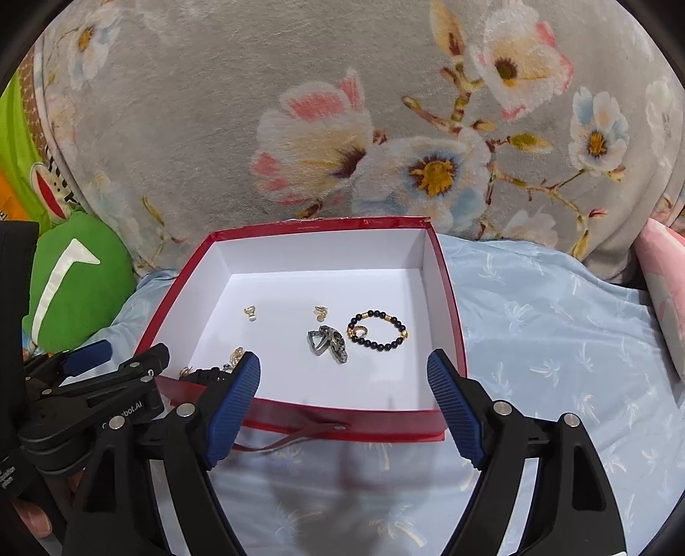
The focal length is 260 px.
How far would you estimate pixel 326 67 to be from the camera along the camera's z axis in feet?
0.748

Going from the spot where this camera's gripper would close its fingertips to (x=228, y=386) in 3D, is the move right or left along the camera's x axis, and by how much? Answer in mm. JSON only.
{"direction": "left", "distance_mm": 42}

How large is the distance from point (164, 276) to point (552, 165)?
746 millimetres

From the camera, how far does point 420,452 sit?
0.211 meters

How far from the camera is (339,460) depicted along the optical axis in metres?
0.213

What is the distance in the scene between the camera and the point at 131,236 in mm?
417

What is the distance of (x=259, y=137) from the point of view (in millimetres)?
299

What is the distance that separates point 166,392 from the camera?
231mm

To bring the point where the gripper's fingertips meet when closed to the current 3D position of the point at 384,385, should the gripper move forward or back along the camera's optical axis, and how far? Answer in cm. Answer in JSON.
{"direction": "forward", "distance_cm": 13.8}

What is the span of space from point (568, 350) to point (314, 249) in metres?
0.399

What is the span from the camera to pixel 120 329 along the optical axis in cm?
36.2

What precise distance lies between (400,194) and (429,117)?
12.5 centimetres

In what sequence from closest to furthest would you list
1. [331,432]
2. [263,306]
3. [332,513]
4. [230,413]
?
[230,413] < [332,513] < [331,432] < [263,306]

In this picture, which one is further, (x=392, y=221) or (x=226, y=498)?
(x=392, y=221)

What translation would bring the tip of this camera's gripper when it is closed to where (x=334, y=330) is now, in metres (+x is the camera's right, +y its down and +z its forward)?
(-0.013, 0.015, 0.182)

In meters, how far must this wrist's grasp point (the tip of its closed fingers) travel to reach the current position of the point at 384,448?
0.153

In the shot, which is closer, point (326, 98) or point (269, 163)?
point (326, 98)

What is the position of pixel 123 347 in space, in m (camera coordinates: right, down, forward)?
(-0.382, 0.104, 0.331)

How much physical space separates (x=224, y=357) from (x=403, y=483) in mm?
258

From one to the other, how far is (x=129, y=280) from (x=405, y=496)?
64.0cm

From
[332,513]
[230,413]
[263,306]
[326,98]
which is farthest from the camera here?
[263,306]

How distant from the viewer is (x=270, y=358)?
0.306 metres

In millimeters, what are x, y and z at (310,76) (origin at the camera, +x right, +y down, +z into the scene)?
(-40, -248, 237)

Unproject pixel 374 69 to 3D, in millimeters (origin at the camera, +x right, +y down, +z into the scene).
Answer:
(35, -254, 230)

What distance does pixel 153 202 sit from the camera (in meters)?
0.360

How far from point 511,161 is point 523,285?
0.605 ft

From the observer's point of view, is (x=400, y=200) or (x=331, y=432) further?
(x=400, y=200)
